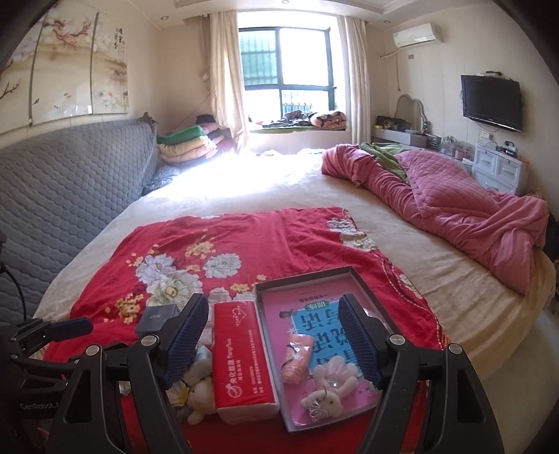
Q: Is the shallow tray near x=336, y=286 more than 0.3 m from where the picture was taken? Format: JSON
A: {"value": true}
Q: For this image, determine the depth of the pale plush bunny near x=330, y=389. Use metres. Format: JSON
A: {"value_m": 0.242}
Q: What's the range from the camera to the red floral cover near x=224, y=241 in metres? Format: JSON
A: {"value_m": 0.668}
Q: What's the distance to the peach roll near x=297, y=356 from the camera position in metres? Format: JSON
A: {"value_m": 0.303}
Q: depth from camera for the bed near x=437, y=279
Use metres. Format: JSON
A: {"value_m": 0.430}
Q: Estimate the camera's range to point x=325, y=307. Use metres. Format: JSON
A: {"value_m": 0.413}
Q: What depth would a depth sensor at the camera report for point x=115, y=162 in metres? Format: JSON
A: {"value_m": 1.017}
Q: i need the depth for the red tissue pack near x=241, y=356
Use metres. Format: JSON
A: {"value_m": 0.249}
